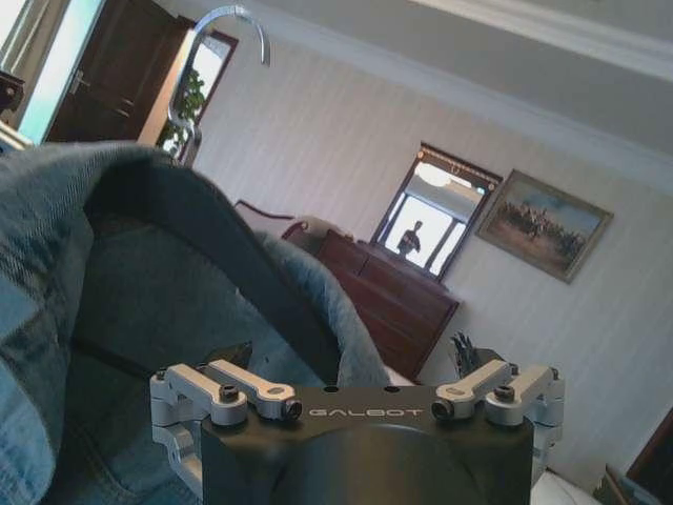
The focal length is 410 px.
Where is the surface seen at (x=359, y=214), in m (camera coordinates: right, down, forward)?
(0.253, -0.376, 3.793)

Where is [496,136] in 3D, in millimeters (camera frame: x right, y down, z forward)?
(1373, -987, 3401)

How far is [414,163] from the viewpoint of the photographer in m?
3.608

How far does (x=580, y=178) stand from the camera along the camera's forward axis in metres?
3.171

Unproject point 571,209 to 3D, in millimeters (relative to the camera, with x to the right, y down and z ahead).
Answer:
(1869, -351, 3180)

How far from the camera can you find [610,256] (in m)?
3.083

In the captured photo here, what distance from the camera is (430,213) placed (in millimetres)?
3543

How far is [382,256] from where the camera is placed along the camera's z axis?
11.394 ft

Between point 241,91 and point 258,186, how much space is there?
105.7 cm

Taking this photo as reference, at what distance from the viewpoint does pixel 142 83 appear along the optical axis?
4.612 meters

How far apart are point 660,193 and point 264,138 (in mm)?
3399

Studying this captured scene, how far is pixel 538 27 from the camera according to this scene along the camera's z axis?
7.849 ft

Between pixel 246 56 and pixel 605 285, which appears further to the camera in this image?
pixel 246 56

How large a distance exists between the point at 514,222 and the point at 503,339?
95.2 centimetres

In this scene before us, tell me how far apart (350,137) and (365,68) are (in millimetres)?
653

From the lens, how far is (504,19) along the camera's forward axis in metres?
2.464

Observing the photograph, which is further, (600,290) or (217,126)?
(217,126)

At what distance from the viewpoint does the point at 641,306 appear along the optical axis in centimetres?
299.9

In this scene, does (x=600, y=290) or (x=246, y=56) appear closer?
(x=600, y=290)

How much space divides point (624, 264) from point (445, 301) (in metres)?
1.378

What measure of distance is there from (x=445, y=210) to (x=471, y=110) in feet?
2.884
